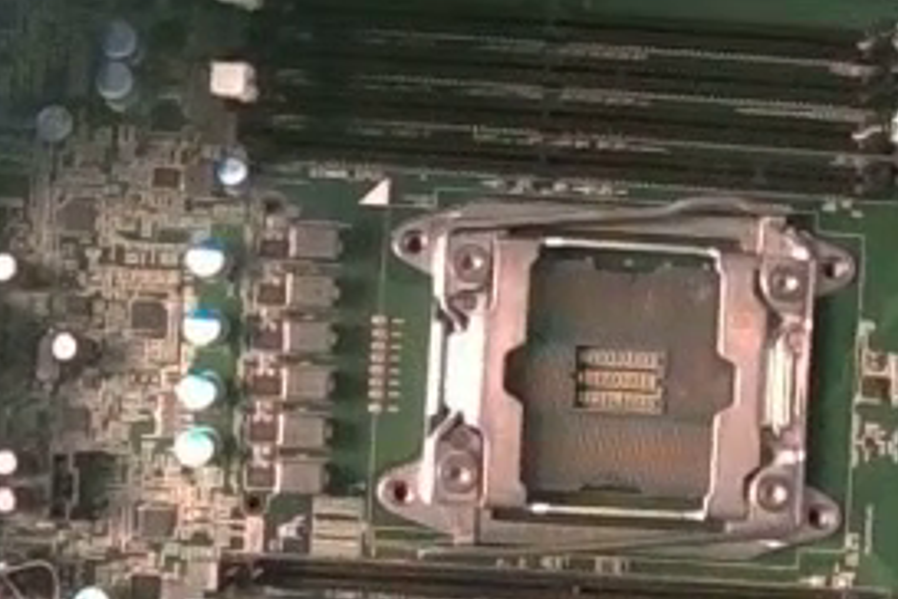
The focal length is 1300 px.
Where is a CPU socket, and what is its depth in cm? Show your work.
Position in the image: (620, 357)
Opposite edges: (616, 208), (616, 544)
Size in the image = 544 - 208 = 336 px
True size ~ 7.5 cm
Distance = focal length * true size / size in the image = 1300 * 7.5 / 336 = 29.0 cm
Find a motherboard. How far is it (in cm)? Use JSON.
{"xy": [541, 399], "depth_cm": 29.0}
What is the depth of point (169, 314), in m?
0.293
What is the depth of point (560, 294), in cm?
29.1
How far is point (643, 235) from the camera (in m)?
0.292
